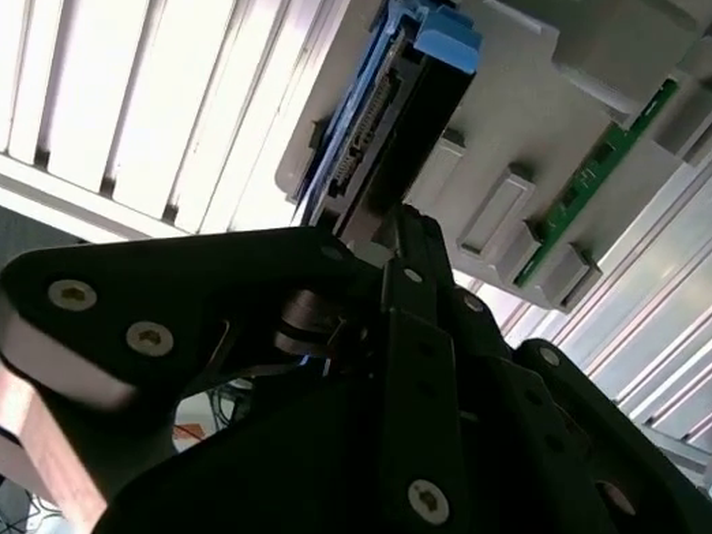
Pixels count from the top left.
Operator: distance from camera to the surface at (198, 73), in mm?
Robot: I'd say 295 mm.
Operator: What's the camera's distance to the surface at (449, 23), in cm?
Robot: It's about 13.5 cm away.
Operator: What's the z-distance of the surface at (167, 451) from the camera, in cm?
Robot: The depth is 7.4 cm.
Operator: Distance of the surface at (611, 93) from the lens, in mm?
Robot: It's roughly 153 mm from the lens.
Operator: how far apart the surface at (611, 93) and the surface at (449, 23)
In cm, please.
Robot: About 5.4 cm, straight-line.
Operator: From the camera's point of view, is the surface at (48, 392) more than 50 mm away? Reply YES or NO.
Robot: YES.
